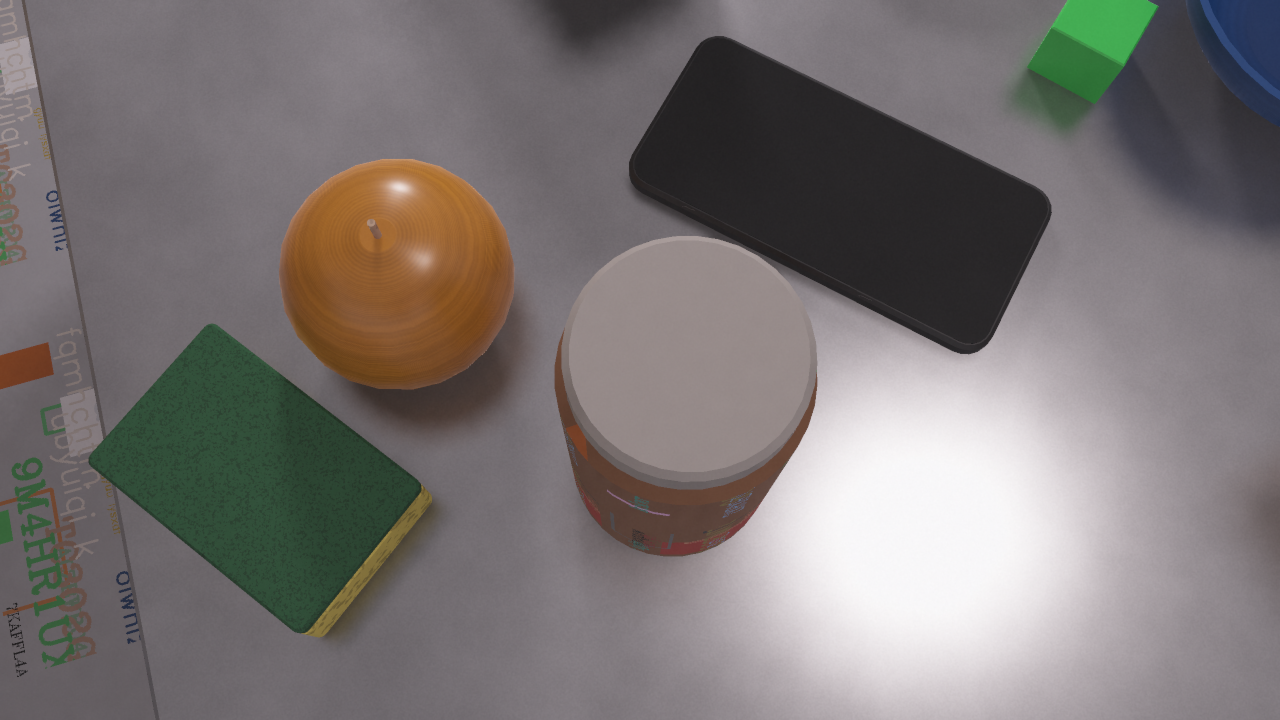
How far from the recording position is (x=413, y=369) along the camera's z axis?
1.273ft

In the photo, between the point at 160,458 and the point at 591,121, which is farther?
the point at 591,121

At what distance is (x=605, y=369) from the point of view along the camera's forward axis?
0.30 metres

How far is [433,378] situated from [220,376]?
73 mm

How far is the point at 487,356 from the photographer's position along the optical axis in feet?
1.44

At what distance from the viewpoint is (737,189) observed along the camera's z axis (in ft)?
1.47

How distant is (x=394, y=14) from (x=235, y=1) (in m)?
0.06

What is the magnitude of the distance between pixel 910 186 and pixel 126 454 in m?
0.29

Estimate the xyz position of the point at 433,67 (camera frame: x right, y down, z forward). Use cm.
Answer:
(-8.0, -11.4, 47.0)

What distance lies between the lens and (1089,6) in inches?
17.58

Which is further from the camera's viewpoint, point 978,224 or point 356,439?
point 978,224

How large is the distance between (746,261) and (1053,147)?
0.703ft

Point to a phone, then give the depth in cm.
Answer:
[842,193], 44.8 cm

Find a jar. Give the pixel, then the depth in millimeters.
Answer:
(683, 391), 295 millimeters

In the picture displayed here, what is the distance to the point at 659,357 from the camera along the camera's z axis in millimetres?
297

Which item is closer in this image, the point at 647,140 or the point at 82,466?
the point at 647,140

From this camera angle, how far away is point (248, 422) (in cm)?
40.1

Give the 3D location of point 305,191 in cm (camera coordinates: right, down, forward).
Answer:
(-12.6, -6.4, 45.5)

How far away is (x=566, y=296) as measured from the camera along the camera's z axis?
44.5cm
